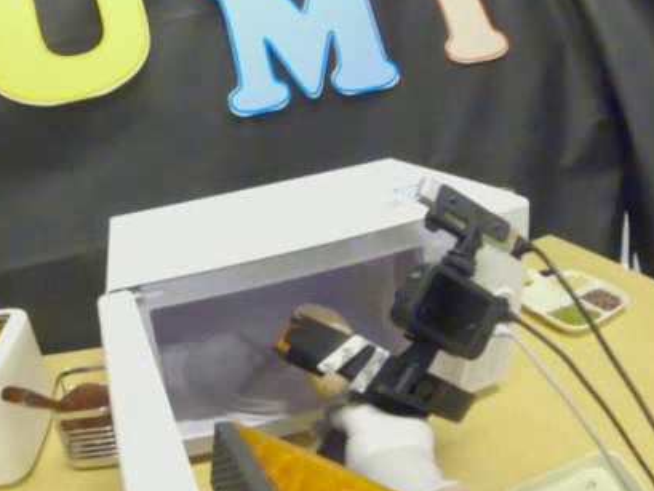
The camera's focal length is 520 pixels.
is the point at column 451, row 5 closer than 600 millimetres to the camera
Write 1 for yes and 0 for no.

0

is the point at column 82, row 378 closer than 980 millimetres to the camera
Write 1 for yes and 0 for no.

1

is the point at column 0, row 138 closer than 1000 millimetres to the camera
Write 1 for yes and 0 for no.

1

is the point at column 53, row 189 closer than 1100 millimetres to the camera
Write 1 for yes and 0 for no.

1

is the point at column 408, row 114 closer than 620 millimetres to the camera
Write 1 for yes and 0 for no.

0

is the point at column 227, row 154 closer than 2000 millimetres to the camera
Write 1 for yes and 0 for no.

1

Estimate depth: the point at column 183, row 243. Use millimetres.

515 millimetres

